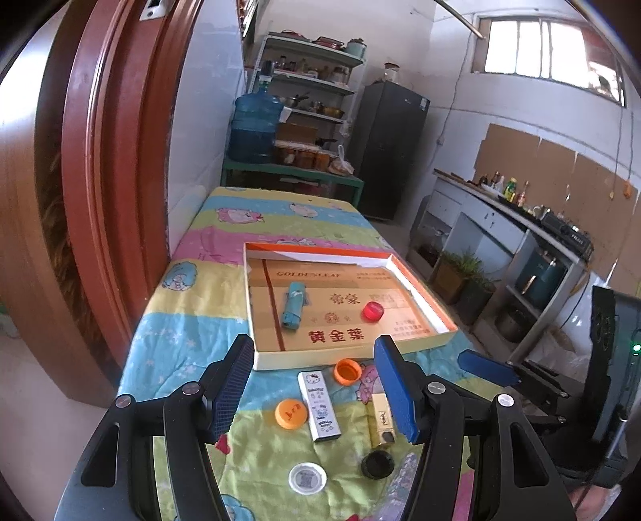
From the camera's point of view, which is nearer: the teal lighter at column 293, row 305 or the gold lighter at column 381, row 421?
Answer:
The gold lighter is closest.
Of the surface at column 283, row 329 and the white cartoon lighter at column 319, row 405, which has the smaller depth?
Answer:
The white cartoon lighter at column 319, row 405 is closer.
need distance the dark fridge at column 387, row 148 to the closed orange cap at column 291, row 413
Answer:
98.0 in or so.
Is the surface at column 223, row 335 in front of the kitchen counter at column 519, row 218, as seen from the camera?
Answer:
Yes.
